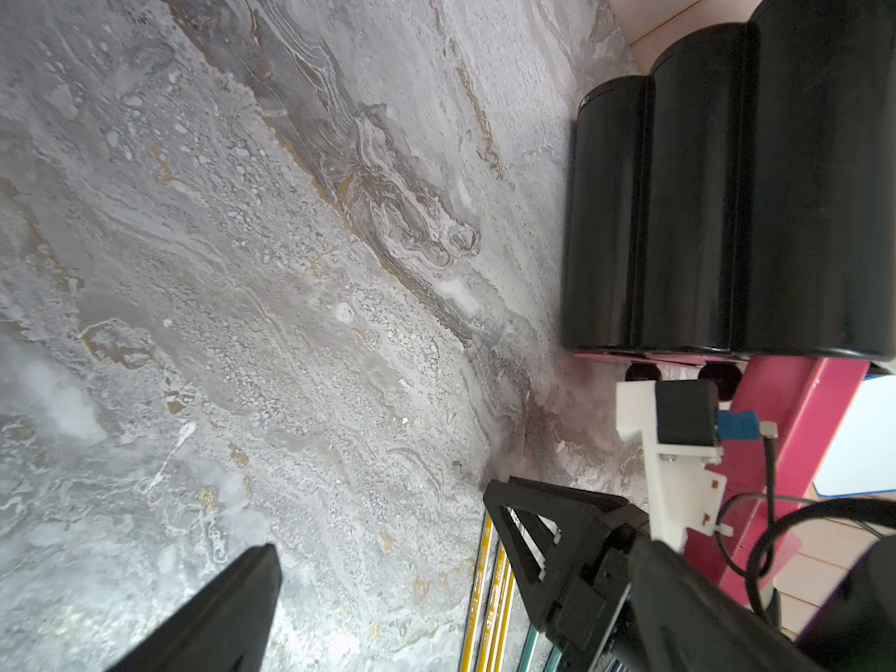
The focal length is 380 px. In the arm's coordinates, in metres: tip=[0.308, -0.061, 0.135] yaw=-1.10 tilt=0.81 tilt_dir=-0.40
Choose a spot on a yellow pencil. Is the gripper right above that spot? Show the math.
Yellow pencil: at (470, 628)
Spot straight below the gripper: (303, 453)
Error right in the picture ~ 0.112 m
Error up in the picture ~ -0.131 m
Picture right, in the arm's axes = (cos(yaw), sin(yaw)) = (cos(-1.10), sin(-1.10)) = (0.454, -0.891)
Picture up, in the arm's axes = (-sin(yaw), cos(yaw)) = (0.891, 0.454)
Move = error right * picture right + error up * picture up = 0.112 * (0.454, -0.891) + (-0.131) * (0.891, 0.454) = (-0.066, -0.159) m
Goal = tip + move = (0.308, -0.061) + (-0.066, -0.159) = (0.242, -0.220) m
Distance to move = sqrt((-0.066)**2 + (-0.159)**2) = 0.172 m
Lined up (within 0.02 m)? 0.172 >= 0.02, so no
